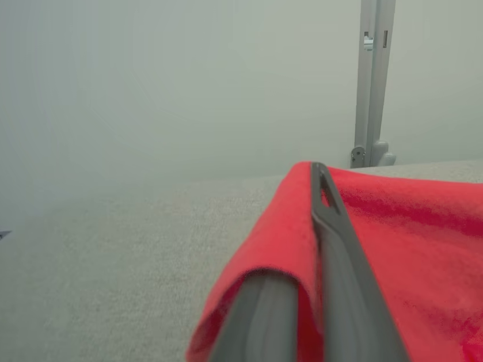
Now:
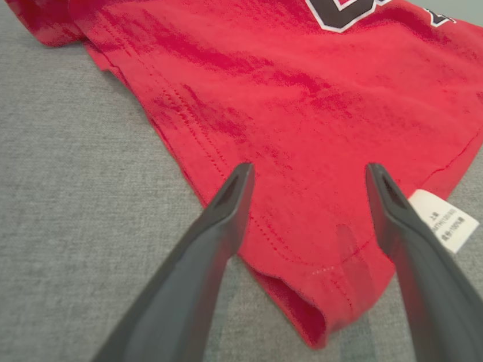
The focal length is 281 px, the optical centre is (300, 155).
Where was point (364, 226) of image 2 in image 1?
out of view
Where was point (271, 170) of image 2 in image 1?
out of view
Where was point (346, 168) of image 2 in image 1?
out of view
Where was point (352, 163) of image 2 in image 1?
out of view
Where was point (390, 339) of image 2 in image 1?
out of view
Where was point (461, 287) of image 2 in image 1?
on the gripper
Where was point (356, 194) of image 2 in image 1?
out of view
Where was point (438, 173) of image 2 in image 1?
out of view
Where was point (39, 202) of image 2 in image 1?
out of view
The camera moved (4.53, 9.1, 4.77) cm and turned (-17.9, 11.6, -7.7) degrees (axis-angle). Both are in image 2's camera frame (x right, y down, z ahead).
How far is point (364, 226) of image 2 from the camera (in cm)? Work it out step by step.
Same point in image 1: out of view, so can't triangulate
Estimated depth: about 13.3 cm
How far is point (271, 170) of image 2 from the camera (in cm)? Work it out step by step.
Same point in image 1: out of view, so can't triangulate
Estimated depth: about 14.0 cm
